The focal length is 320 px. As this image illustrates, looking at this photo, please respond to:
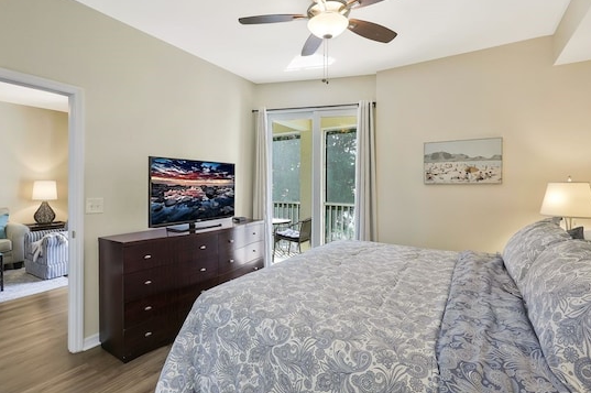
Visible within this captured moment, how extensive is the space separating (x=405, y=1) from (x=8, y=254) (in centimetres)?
603

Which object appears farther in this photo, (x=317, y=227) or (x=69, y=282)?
(x=317, y=227)

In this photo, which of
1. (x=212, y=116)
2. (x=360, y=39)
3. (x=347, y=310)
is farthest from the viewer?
(x=212, y=116)

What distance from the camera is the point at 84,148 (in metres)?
2.57

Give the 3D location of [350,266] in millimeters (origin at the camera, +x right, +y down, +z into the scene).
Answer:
(363, 465, 2140)

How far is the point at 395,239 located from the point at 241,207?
210 cm

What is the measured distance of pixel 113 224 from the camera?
9.38 ft

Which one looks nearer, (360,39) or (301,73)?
(360,39)

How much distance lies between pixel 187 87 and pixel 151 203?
150 cm

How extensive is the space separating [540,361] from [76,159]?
3087 mm

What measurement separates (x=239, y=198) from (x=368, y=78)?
7.75 feet

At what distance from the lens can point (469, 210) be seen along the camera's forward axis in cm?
348

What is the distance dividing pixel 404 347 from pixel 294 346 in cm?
41

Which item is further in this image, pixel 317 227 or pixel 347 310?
pixel 317 227

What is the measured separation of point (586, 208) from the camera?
256 cm

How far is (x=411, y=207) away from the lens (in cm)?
381

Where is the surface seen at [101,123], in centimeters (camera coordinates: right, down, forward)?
(-169, -64, 270)

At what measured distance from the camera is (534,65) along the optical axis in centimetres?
310

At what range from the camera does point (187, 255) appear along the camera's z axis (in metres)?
2.95

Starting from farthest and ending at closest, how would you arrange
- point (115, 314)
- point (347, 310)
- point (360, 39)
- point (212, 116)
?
point (212, 116)
point (360, 39)
point (115, 314)
point (347, 310)

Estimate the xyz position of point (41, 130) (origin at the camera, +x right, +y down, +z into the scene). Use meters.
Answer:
(-4.62, -1.20, 5.61)

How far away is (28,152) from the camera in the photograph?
5469mm

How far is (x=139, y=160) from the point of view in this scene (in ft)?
9.95
